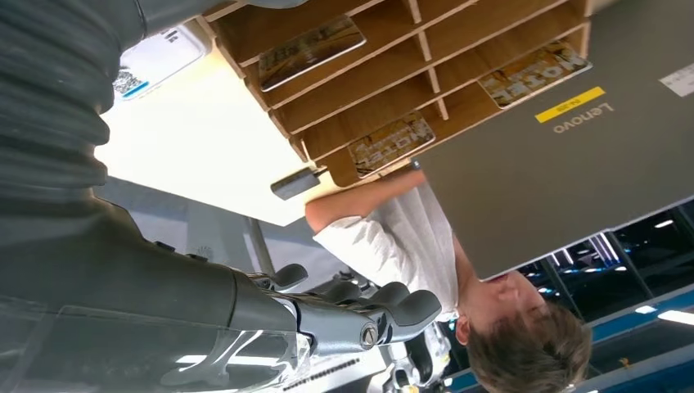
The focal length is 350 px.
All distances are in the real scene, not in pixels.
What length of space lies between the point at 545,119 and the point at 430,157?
0.133 metres

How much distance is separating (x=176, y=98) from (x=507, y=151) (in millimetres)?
349

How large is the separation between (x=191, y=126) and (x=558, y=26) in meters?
0.325

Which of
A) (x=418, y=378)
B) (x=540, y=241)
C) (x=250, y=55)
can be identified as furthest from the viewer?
(x=418, y=378)

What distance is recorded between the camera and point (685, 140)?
13.29 inches

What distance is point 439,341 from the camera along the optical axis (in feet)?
6.478

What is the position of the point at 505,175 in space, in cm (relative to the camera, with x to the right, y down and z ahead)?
(17.7, -2.8, 38.9)

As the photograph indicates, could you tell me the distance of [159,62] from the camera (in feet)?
0.784

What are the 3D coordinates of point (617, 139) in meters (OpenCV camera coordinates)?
(0.281, -0.064, 0.361)

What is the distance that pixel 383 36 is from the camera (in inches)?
8.06

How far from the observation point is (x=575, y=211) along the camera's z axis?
349 mm

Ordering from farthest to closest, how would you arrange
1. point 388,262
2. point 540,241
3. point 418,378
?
point 418,378 > point 388,262 > point 540,241

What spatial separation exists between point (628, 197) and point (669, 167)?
1.85 inches

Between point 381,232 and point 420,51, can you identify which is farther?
point 381,232

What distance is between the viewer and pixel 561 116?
0.393 metres

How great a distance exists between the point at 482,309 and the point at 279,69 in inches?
24.30

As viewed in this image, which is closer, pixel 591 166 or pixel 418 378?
pixel 591 166

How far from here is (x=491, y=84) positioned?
0.228 meters

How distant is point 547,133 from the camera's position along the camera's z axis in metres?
0.391

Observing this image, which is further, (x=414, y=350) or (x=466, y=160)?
(x=414, y=350)

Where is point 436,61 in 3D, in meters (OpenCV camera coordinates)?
(0.056, -0.086, 0.217)

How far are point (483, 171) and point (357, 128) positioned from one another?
0.694 ft

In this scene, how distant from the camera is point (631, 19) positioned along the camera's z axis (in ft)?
1.335
